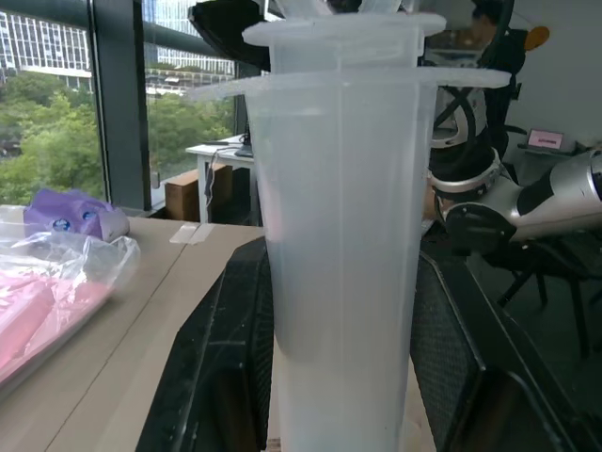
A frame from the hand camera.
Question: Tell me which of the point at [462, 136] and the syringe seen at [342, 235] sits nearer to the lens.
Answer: the syringe seen at [342, 235]

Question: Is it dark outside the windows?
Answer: No, it is daylight outside.

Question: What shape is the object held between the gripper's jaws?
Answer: It is a long, tube-like shape with a wide flange near the top.

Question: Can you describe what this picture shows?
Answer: A robot gripper with black jaws holds a translucent white plastic tube above a tan table, with a bag of pink items to the left, a robotic arm to the right, and large windows looking out on trees and buildings.

